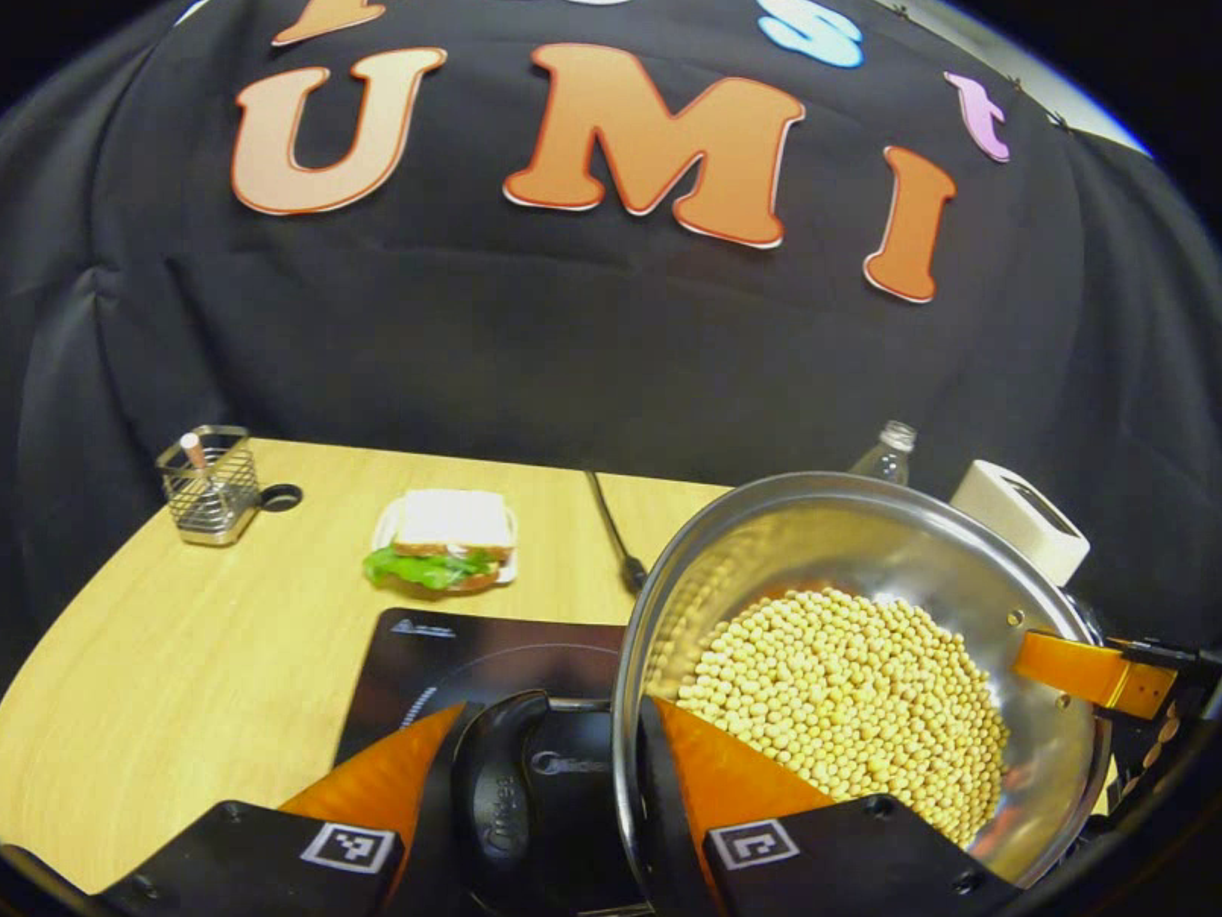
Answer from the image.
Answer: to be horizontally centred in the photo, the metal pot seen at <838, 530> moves left.
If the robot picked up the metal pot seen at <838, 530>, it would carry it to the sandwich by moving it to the left in the frame.
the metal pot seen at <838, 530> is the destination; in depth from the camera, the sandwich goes closer
